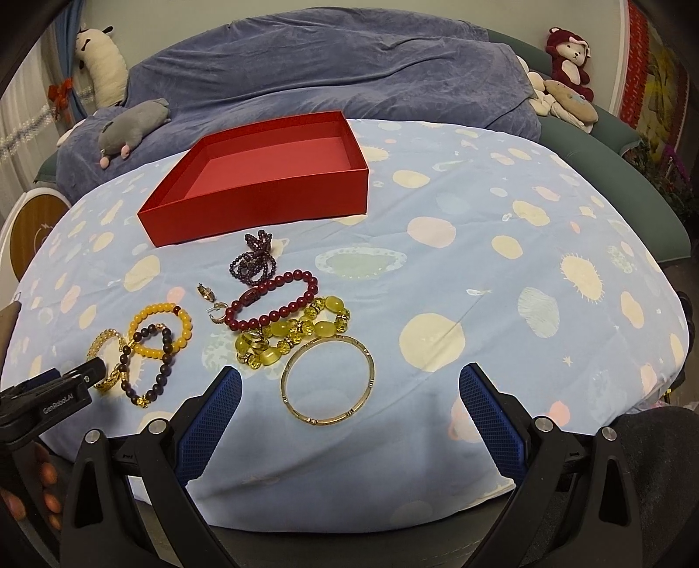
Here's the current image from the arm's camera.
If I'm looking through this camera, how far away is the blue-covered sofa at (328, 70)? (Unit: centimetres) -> 93.6
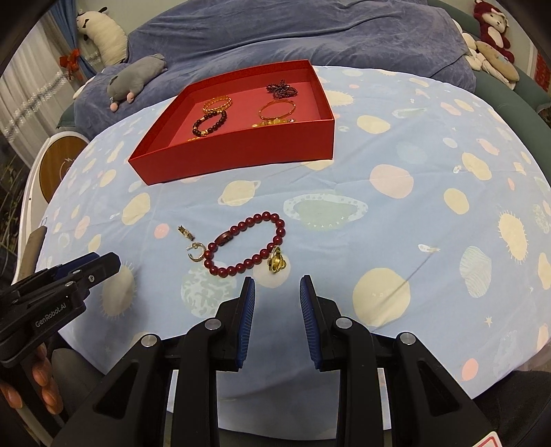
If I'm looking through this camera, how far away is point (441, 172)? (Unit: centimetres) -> 18.1
